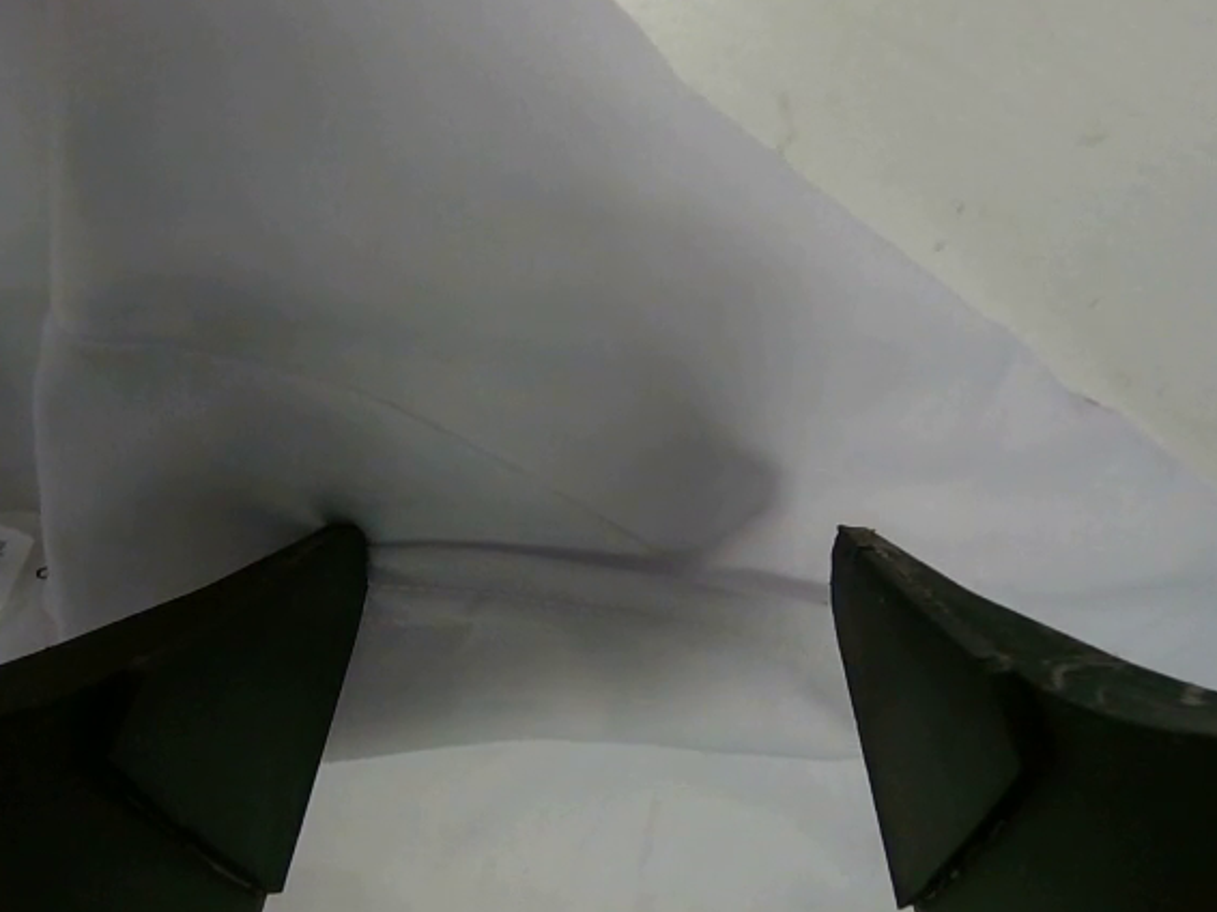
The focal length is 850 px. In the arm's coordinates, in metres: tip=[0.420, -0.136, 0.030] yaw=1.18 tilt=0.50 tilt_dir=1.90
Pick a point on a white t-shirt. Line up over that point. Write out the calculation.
White t-shirt: at (416, 267)
Where the gripper would land: (560, 490)
Gap right in the image ~ -0.021 m
Gap up in the image ~ 0.048 m
Image right, in the arm's axes = (cos(yaw), sin(yaw)) = (cos(1.18), sin(1.18)) = (0.381, 0.925)
Image up, in the arm's axes = (-sin(yaw), cos(yaw)) = (-0.925, 0.381)
Move = gap right * image right + gap up * image up = -0.021 * (0.381, 0.925) + 0.048 * (-0.925, 0.381) = (-0.052, -0.001) m
Target = tip + move = (0.420, -0.136) + (-0.052, -0.001) = (0.368, -0.137) m
Length of the move = sqrt((-0.052)**2 + (-0.001)**2) = 0.052 m
Lined up before moving (within 0.02 m)? 0.052 >= 0.02, so no
